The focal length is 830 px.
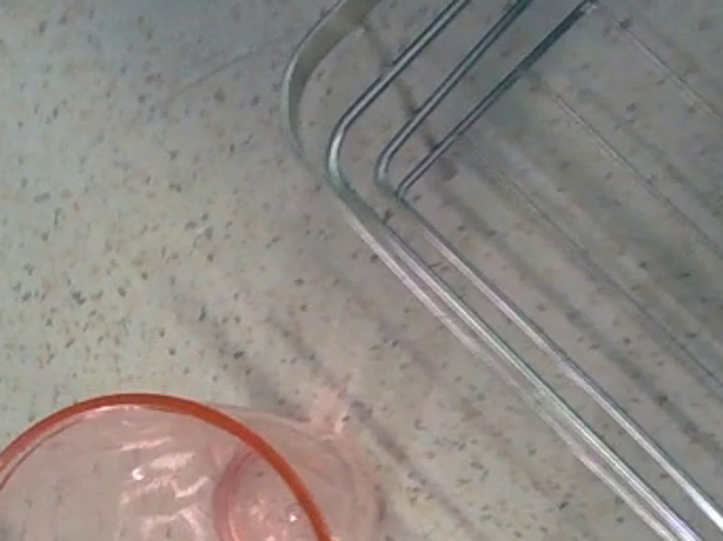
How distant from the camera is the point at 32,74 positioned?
33.4 centimetres

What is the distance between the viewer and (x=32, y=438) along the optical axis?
16.3 centimetres

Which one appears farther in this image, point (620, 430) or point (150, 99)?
point (150, 99)

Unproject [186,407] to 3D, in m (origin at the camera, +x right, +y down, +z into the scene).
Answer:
(-0.034, 0.027, 0.161)

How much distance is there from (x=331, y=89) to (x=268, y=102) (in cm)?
2.4

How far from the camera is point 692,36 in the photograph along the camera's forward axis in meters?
0.293

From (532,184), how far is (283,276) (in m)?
0.095

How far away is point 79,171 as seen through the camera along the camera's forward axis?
32.5cm

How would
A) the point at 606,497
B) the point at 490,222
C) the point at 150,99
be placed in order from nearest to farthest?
the point at 606,497, the point at 490,222, the point at 150,99

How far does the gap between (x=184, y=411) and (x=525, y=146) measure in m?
0.179

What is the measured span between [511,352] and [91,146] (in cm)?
17.8

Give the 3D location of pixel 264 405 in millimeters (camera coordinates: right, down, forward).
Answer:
(-36, 50, 299)

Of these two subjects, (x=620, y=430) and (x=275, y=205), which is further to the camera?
(x=275, y=205)

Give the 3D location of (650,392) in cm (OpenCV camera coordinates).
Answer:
(9.8, 4.2, 27.8)

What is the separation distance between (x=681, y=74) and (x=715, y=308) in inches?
3.21

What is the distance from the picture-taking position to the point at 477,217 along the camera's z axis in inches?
11.67

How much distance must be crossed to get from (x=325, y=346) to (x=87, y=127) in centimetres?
12.8

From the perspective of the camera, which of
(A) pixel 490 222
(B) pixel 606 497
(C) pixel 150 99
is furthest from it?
(C) pixel 150 99

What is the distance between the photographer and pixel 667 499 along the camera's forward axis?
0.893 feet

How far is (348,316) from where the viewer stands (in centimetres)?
29.9

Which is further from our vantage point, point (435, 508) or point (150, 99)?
point (150, 99)

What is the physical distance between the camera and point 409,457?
288 mm

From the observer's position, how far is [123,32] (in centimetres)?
33.0
